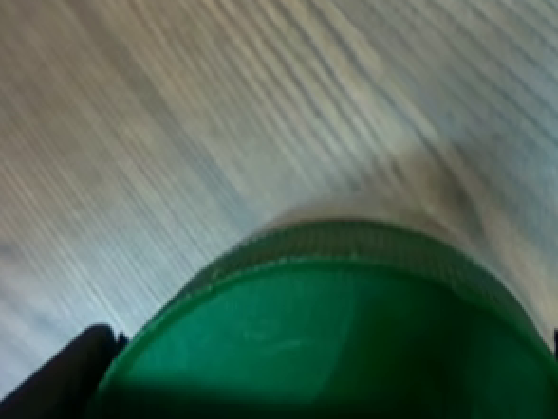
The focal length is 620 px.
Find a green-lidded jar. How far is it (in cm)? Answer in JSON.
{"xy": [342, 359], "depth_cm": 7.2}
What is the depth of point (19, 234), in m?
0.252
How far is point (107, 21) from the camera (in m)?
0.242
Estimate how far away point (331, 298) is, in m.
0.072
